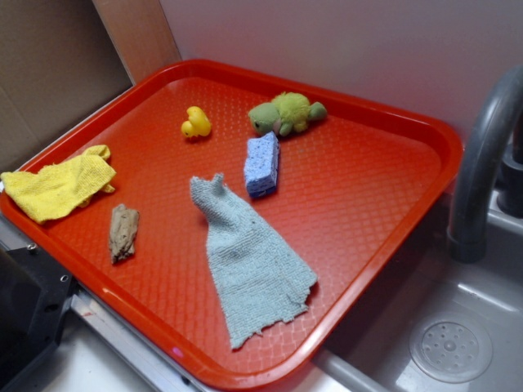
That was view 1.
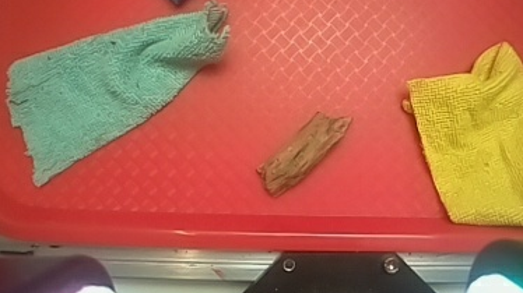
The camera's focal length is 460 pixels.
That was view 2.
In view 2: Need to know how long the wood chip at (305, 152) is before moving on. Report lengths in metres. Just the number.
0.065
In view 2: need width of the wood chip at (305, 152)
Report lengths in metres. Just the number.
0.023
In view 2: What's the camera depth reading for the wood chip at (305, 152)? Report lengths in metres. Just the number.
0.284
